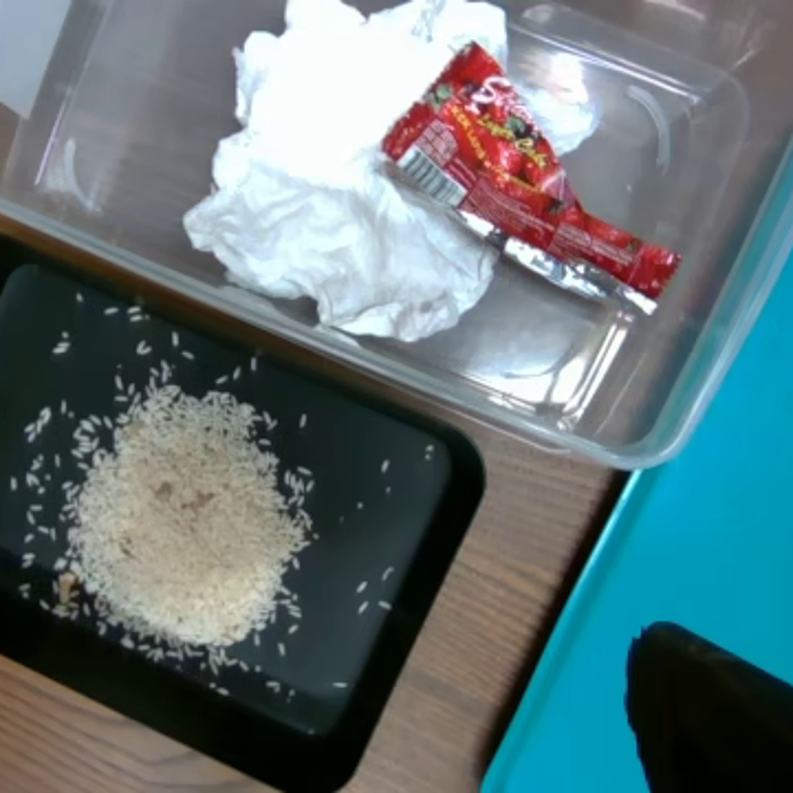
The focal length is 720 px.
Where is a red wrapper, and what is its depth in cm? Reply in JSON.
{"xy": [468, 146], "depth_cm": 31.3}
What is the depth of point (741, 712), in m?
0.073
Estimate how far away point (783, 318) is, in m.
0.330
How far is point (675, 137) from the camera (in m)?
0.330
